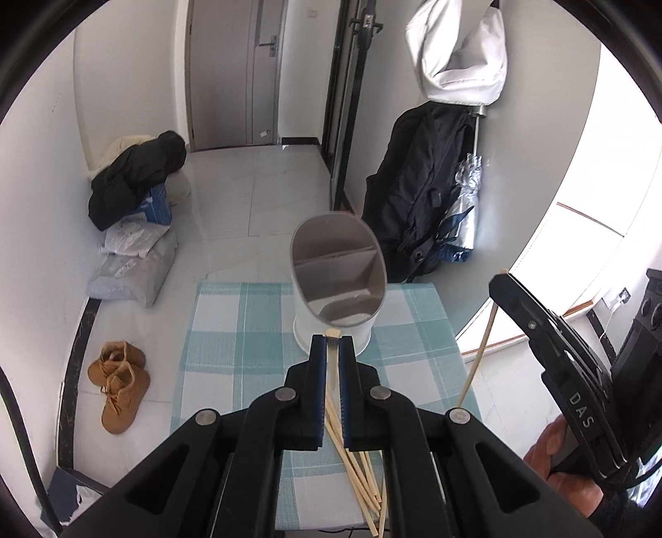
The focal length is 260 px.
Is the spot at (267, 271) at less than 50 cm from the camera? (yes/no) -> no
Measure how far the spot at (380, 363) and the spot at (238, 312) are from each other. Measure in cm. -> That's roughly 23.8 cm.
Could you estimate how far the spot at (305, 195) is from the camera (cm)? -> It's about 150.5 cm away.
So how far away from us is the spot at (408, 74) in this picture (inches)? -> Around 23.3 in.
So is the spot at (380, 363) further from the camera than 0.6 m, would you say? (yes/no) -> no
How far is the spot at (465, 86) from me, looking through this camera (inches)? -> About 11.2 in.
